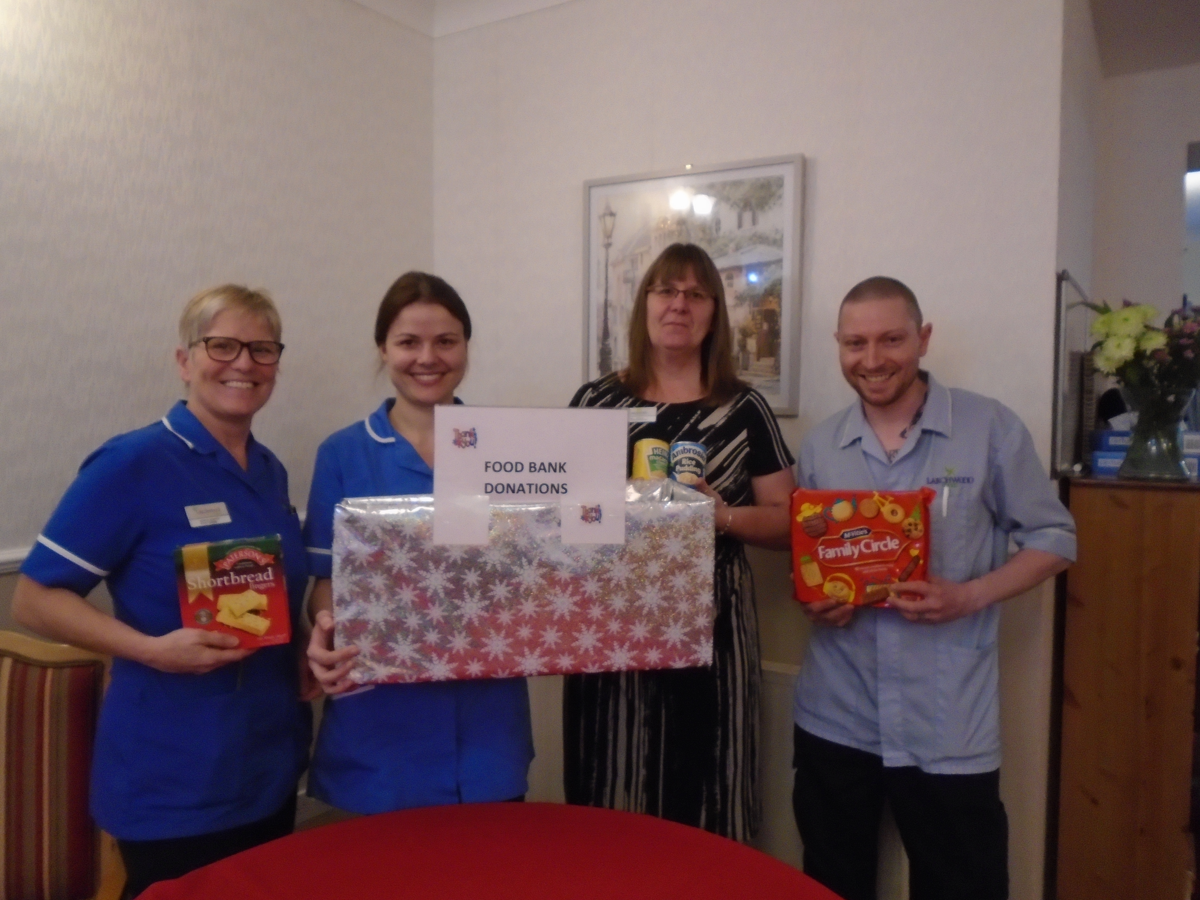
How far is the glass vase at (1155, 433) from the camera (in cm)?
211.9
